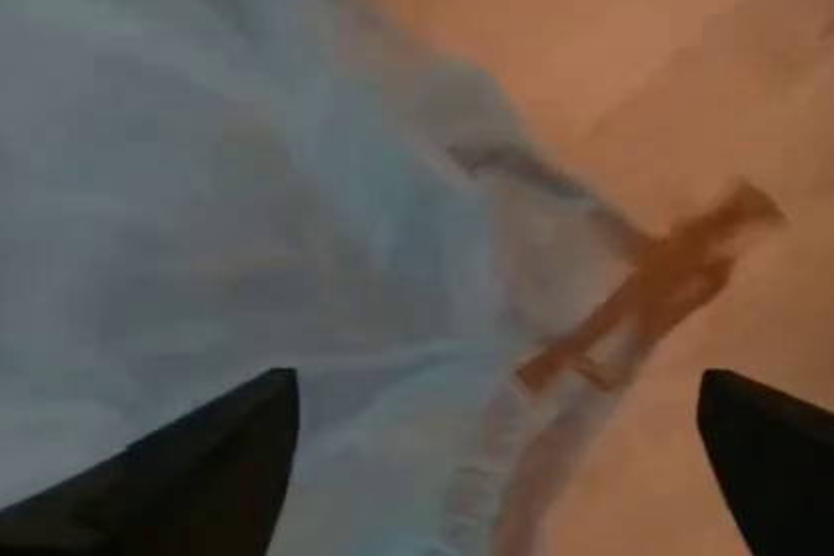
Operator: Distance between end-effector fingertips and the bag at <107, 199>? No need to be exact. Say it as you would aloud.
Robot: twenty-four centimetres
